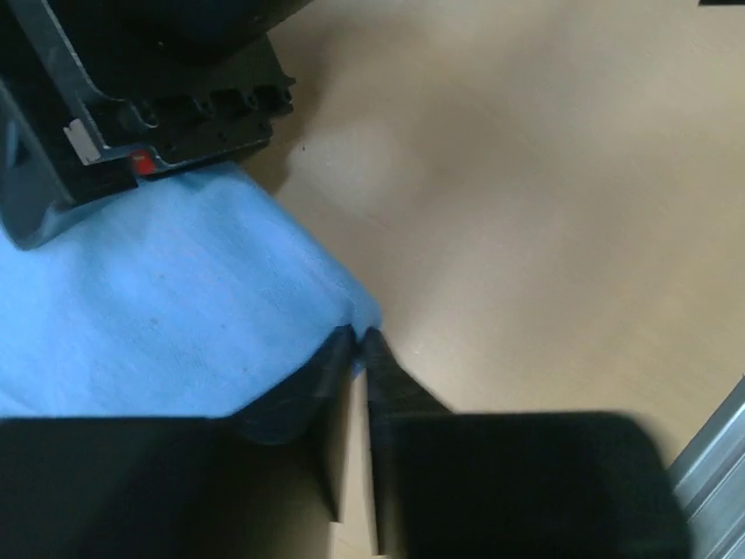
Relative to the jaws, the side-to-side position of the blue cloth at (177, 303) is seven centimetres left.
